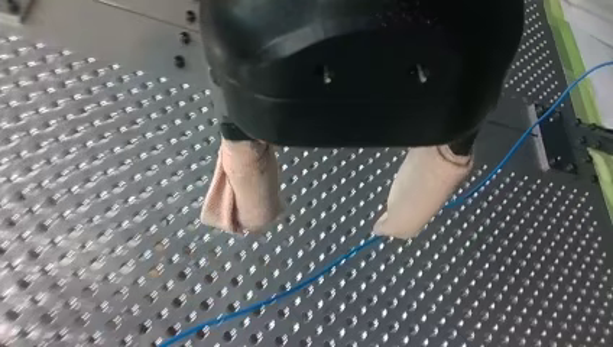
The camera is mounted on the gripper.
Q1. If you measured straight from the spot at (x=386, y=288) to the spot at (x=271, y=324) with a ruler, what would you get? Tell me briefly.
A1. I get 4.4 inches.

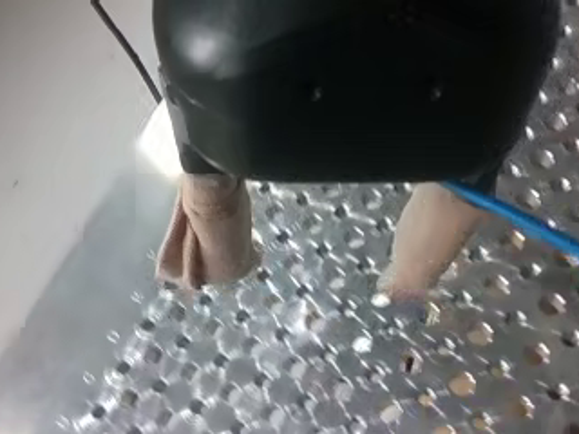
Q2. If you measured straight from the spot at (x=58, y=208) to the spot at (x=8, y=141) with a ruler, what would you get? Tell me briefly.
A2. I get 2.7 inches.

